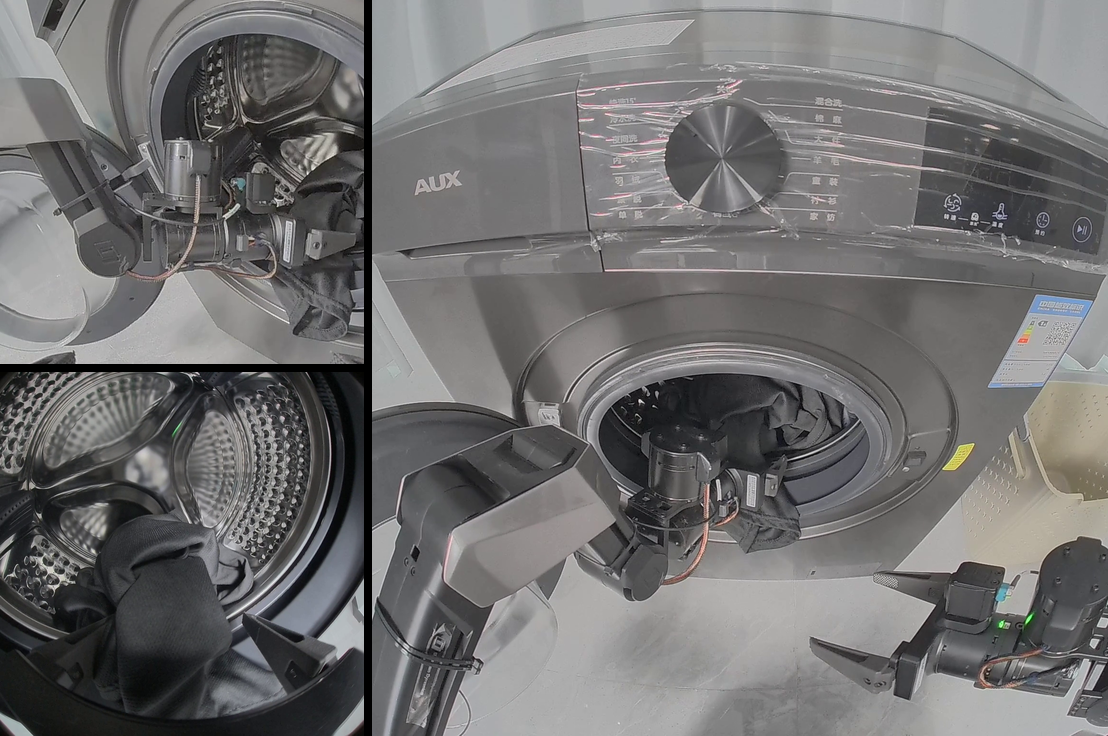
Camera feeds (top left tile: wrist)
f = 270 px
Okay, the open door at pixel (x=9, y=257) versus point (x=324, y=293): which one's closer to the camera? Point (x=324, y=293)
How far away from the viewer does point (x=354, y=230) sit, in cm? 29.7 cm
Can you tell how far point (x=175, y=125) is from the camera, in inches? 13.1 in
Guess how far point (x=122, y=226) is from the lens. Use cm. 23.1 cm
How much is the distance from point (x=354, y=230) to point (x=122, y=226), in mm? 277 mm
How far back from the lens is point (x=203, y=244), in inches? 9.3 in
